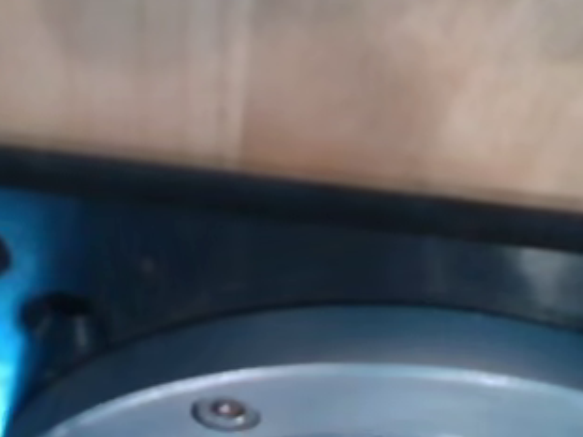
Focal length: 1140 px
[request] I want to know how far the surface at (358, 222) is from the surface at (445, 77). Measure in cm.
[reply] Close to 2.0 centimeters.
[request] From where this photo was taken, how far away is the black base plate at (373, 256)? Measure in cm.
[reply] Maybe 13.2 centimeters.
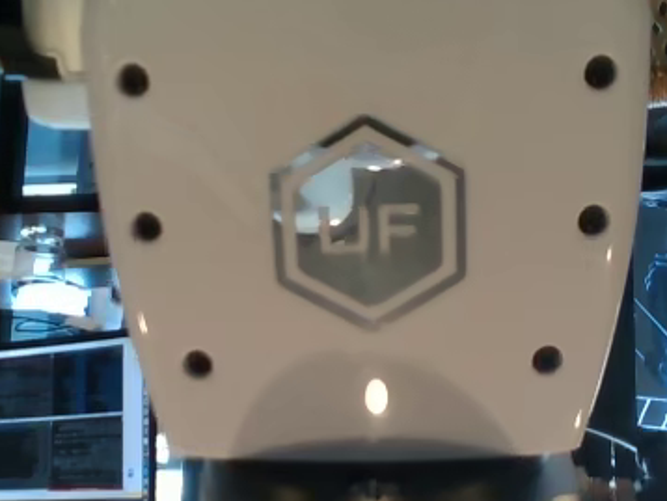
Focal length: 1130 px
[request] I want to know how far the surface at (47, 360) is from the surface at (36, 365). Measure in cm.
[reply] Close to 2.3 centimeters.
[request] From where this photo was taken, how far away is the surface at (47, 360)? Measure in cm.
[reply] Maybe 197.5 centimeters.
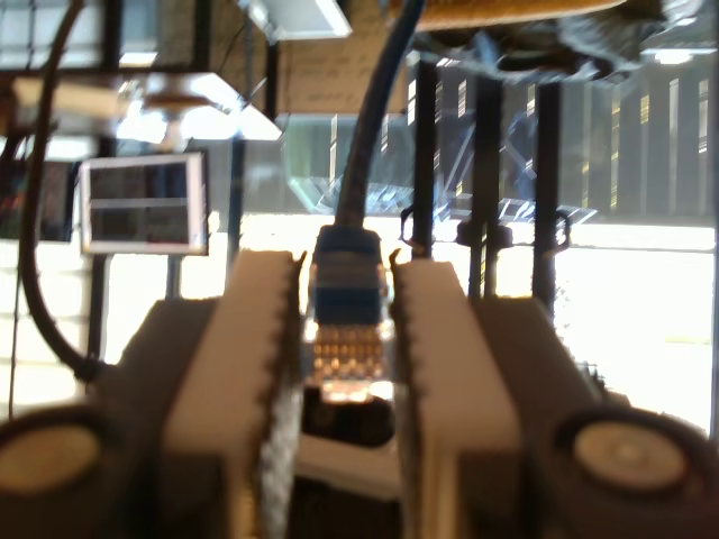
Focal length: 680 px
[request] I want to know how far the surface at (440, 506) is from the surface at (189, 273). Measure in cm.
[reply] Close to 266.1 centimeters.
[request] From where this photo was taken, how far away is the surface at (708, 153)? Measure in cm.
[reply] Maybe 249.0 centimeters.
